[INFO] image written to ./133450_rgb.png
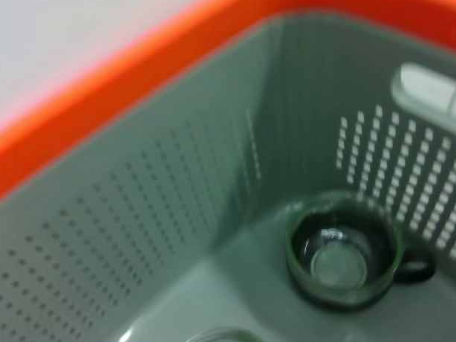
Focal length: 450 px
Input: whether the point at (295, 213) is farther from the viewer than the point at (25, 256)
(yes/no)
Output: Yes
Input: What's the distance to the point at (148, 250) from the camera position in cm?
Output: About 29.4 cm from the camera.
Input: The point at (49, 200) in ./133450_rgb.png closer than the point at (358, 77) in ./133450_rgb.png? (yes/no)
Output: Yes
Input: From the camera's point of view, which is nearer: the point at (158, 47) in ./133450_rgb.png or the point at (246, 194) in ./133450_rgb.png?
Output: That's the point at (158, 47) in ./133450_rgb.png.
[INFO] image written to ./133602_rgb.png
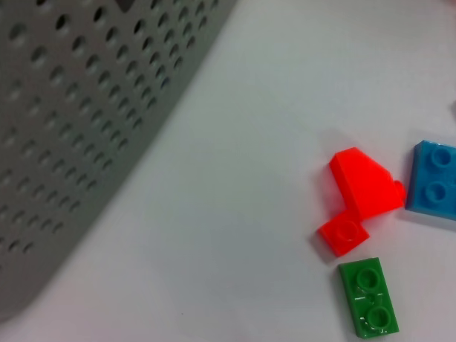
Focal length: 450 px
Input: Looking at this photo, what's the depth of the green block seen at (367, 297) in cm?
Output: I'd estimate 19.1 cm.
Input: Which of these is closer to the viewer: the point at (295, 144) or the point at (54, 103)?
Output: It looks like the point at (54, 103) is nearer.
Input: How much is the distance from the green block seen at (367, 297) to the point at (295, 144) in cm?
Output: Around 7.5 cm.
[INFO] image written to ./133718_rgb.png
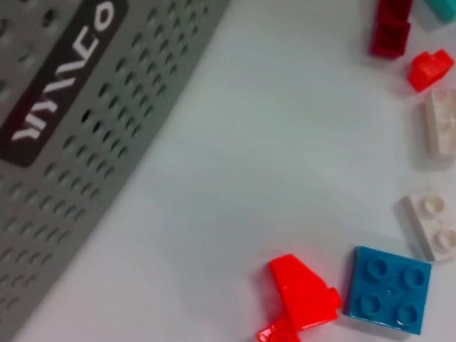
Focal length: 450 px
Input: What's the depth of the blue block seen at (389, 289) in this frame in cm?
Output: I'd estimate 19.7 cm.
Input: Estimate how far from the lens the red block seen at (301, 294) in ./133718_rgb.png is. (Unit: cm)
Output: 19.4 cm or so.
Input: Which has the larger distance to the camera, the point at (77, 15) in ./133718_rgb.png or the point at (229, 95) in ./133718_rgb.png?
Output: The point at (229, 95) in ./133718_rgb.png, by depth.
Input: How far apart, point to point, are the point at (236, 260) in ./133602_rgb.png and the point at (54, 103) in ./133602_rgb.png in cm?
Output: Close to 11.1 cm.
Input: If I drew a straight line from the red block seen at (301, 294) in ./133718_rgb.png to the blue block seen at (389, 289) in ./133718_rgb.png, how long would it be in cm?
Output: I get 3.8 cm.
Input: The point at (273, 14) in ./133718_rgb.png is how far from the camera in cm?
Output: It's about 24.1 cm away.
